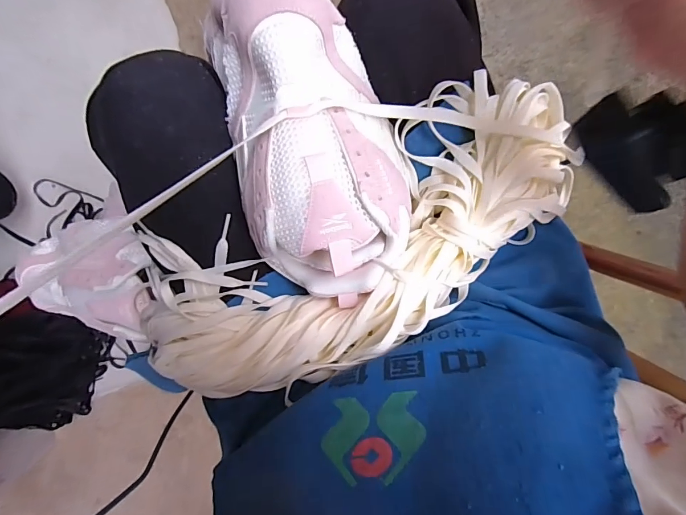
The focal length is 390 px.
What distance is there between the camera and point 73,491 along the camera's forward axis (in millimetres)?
804

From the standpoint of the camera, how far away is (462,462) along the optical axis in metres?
0.199

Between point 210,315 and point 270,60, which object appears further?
point 210,315

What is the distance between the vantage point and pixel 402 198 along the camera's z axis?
0.928 feet

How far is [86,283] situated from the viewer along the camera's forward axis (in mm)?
392

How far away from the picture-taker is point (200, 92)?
289mm

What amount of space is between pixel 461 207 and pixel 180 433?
0.805 metres

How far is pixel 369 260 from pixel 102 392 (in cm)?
69.5

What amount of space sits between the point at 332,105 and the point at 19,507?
103.6 centimetres

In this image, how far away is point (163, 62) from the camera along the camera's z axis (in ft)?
0.920

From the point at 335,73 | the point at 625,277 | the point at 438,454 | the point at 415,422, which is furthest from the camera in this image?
the point at 625,277

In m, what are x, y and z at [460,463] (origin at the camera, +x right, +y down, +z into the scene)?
(0.060, 0.106, 0.200)

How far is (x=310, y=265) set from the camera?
30.9cm

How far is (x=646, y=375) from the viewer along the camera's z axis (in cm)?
38.1

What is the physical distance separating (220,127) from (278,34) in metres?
0.087

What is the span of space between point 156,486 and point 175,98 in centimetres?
84.6

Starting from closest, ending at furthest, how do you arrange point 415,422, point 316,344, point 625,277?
point 415,422, point 316,344, point 625,277

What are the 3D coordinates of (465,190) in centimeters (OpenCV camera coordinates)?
(9.1, -5.0, 29.0)

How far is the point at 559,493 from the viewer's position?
0.169 meters

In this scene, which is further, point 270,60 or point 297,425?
point 297,425

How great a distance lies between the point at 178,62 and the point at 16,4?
653mm

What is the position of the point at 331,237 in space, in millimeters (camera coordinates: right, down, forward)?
(-7, -13, 253)

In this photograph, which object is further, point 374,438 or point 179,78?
point 179,78
